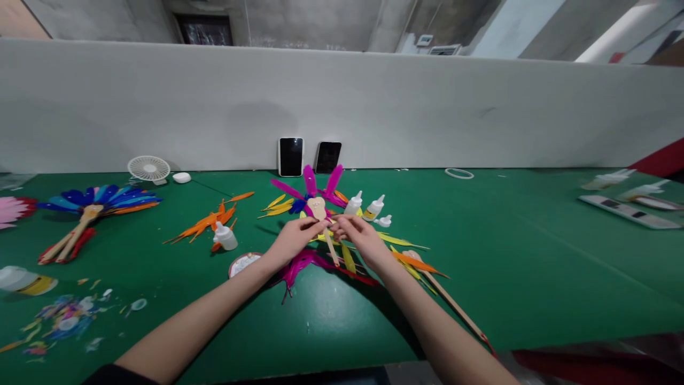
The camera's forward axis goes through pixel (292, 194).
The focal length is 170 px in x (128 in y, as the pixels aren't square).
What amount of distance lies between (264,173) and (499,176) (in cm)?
92.4

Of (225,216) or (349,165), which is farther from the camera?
(349,165)

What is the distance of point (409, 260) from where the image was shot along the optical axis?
1.064ft

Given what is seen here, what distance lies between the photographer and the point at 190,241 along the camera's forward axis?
0.36 m

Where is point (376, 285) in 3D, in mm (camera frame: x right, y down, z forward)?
(141, 202, 289)

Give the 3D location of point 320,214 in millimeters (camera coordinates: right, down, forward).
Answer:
(49, 44, 292)

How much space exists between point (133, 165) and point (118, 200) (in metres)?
0.13

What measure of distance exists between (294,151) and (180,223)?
0.41 meters

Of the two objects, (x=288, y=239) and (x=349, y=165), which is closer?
(x=288, y=239)

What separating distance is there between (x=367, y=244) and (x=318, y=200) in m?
0.12

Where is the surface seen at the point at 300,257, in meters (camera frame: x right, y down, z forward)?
(0.017, 0.158, 0.326)

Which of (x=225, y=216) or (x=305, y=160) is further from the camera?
(x=305, y=160)

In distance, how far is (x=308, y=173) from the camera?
298mm

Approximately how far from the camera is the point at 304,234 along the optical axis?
263mm

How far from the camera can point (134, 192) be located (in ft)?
1.54

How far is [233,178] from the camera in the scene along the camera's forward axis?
586 mm

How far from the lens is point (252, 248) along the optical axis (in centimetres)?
35.5

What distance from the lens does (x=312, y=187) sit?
300 mm

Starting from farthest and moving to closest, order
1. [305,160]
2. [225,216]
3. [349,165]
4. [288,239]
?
[349,165], [305,160], [225,216], [288,239]

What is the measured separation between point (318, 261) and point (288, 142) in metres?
0.44

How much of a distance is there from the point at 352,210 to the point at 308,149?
311 millimetres

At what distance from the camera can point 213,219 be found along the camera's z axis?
16.15 inches

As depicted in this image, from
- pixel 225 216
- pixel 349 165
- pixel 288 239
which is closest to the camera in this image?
pixel 288 239
